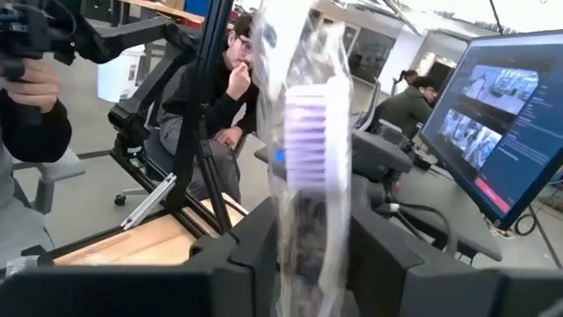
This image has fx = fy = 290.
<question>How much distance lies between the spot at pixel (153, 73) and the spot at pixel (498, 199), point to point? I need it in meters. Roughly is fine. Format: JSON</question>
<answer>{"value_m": 0.9}</answer>
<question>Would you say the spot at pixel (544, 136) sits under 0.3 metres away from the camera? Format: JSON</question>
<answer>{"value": false}</answer>
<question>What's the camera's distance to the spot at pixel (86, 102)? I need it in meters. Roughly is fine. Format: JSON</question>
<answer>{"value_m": 2.7}</answer>
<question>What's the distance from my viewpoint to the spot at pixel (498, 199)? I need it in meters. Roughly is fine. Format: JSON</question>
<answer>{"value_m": 0.7}</answer>
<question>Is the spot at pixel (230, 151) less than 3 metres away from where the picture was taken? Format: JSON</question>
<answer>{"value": true}</answer>
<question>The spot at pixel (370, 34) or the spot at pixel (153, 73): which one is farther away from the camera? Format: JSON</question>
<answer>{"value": "spot at pixel (370, 34)"}</answer>
